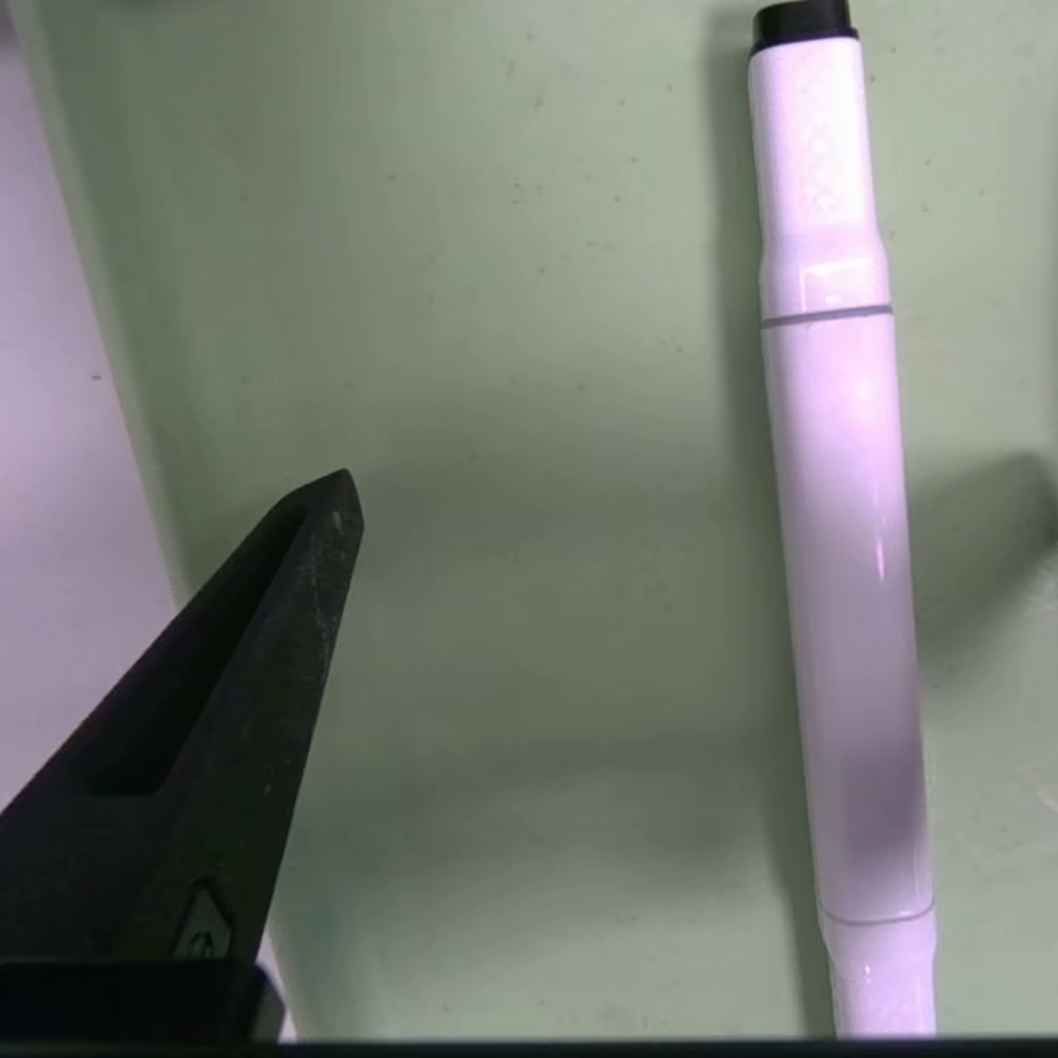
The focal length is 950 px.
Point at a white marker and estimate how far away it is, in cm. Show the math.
Location: (830, 357)
Edges: (782, 523), (905, 514)
Apparent size = √((905 − 782)² + (523 − 514)²) = 123 px
True size ≈ 1.6 cm
Distance = focal length × true size ÷ apparent size = 950 × 1.6 ÷ 123 = 12.4 cm
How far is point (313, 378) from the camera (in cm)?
13.2
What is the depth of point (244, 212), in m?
0.13
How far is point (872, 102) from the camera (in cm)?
12.6
